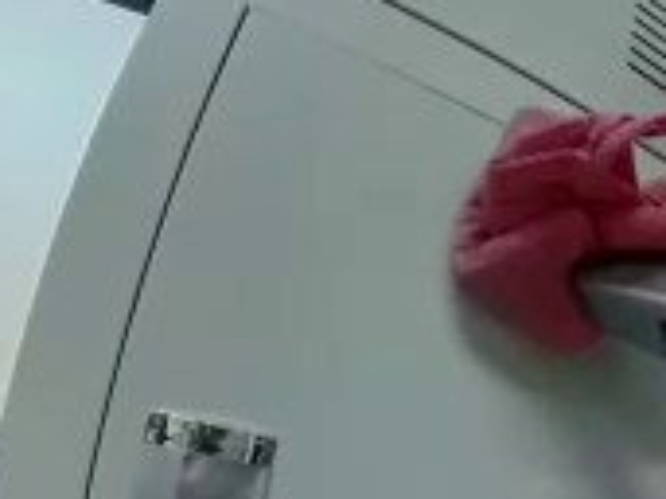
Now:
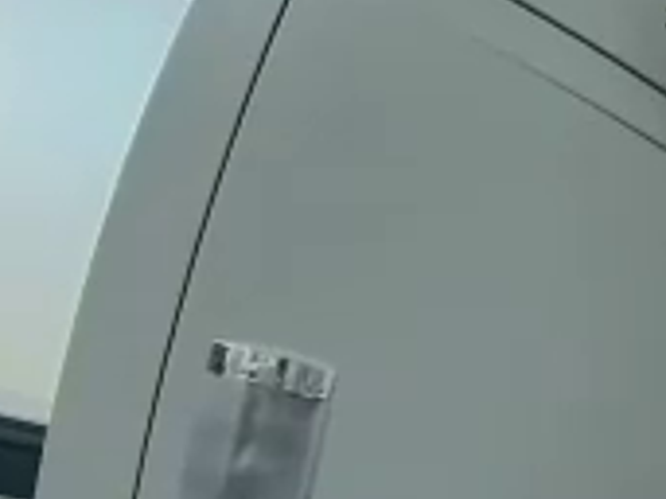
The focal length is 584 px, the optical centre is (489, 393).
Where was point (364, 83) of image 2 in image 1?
[308, 134]
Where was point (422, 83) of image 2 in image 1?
[369, 132]
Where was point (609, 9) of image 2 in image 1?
[567, 50]
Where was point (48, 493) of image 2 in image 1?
out of view
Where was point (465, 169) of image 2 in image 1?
[413, 221]
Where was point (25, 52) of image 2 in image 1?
out of view
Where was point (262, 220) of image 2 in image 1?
[200, 279]
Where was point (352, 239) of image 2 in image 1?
[294, 298]
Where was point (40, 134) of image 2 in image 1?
[10, 161]
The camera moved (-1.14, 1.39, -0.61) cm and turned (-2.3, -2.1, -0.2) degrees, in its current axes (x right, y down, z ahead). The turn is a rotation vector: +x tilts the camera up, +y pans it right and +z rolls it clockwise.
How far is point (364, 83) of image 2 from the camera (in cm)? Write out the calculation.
Same point in image 1: (308, 134)
Lens distortion: too large to triangulate
Estimated depth ≈ 20.3 cm
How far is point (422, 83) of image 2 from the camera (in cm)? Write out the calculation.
Same point in image 1: (369, 132)
Lens distortion: too large to triangulate
Estimated depth ≈ 21.4 cm
